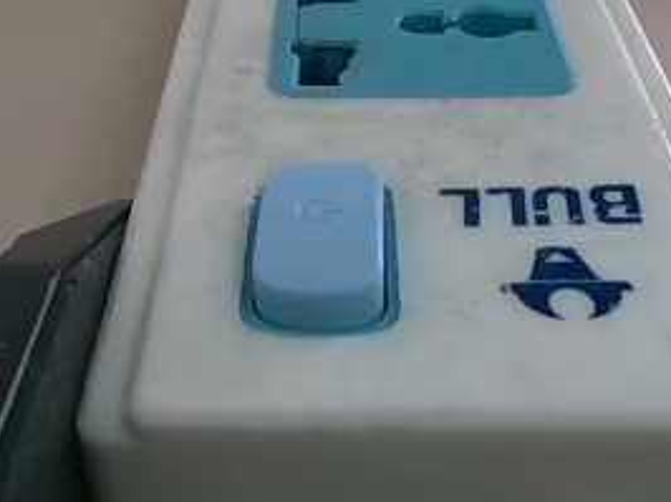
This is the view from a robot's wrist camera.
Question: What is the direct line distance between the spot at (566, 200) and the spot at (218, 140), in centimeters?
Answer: About 3.4 centimeters.

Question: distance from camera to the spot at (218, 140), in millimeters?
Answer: About 98 millimeters.

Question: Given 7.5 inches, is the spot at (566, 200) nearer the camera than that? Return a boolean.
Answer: True

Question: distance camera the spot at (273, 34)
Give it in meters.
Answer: About 0.116 meters.

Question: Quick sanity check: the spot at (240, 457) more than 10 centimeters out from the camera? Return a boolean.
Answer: False

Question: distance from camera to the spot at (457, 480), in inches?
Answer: About 3.0 inches.

